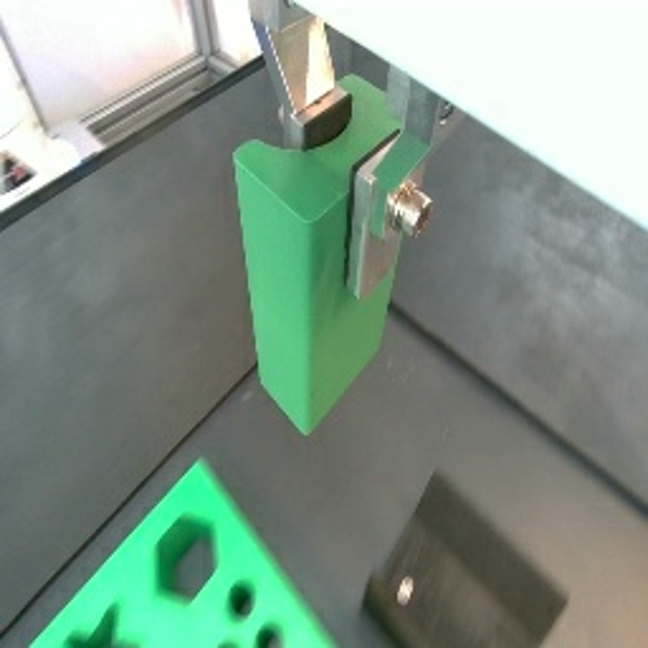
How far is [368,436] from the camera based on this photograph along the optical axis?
1.343 ft

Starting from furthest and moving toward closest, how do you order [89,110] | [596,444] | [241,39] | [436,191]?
[241,39] → [89,110] → [436,191] → [596,444]

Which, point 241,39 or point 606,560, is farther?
point 241,39

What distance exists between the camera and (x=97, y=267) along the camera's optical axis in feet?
1.189

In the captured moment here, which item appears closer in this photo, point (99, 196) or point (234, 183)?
point (99, 196)

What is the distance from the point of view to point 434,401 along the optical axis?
1.406 ft

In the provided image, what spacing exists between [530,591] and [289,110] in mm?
330

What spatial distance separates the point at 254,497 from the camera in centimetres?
38.1

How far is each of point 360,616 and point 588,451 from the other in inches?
9.86

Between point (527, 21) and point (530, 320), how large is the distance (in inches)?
15.71

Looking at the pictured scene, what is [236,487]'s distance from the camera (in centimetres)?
38.6

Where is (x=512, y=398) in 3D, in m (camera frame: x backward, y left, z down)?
(-0.418, -0.208, 0.057)

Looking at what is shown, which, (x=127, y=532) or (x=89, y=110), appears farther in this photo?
(x=89, y=110)

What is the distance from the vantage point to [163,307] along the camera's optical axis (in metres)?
0.394

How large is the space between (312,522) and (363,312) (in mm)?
235

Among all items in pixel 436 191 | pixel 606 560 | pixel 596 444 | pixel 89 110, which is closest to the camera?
pixel 606 560

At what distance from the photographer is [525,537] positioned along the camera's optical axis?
0.357 metres

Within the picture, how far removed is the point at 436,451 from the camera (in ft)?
1.312

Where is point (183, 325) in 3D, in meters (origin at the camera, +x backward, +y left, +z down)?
(-0.405, 0.136, -0.001)

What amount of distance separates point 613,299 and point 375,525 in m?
0.277

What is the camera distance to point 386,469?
0.392 meters

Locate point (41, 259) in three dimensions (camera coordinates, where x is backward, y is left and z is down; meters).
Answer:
(-0.340, 0.238, -0.044)

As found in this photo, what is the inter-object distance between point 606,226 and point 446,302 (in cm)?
15.9
